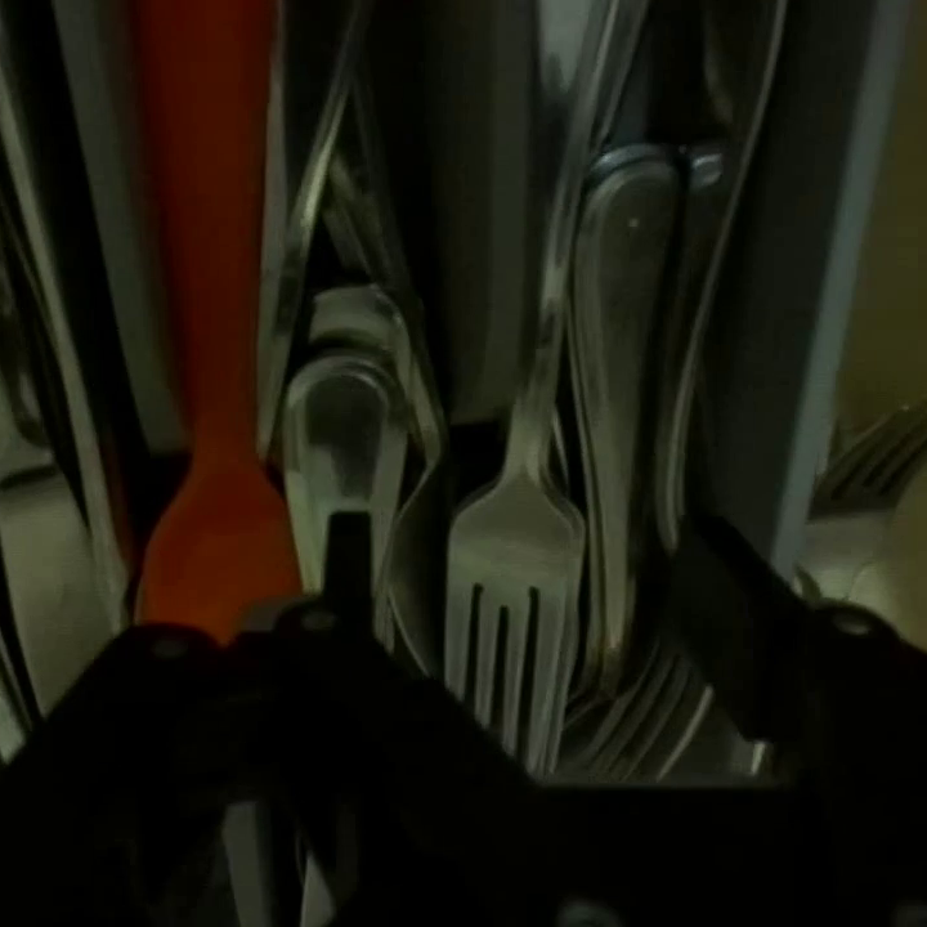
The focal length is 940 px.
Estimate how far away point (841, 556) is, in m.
0.247
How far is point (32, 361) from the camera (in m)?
0.162
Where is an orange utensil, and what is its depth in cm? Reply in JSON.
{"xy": [218, 568], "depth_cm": 19.1}
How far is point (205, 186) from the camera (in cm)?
15.6
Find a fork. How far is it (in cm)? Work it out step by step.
Position in the image: (864, 480)
Edge pixels: (808, 577), (926, 400)
Size in the image = √((926 − 808)² + (577 − 400)²) = 213 px
Real size ≈ 5.4 cm
Depth = focal length × real size / size in the image = 940 × 5.4 / 213 = 23.8 cm
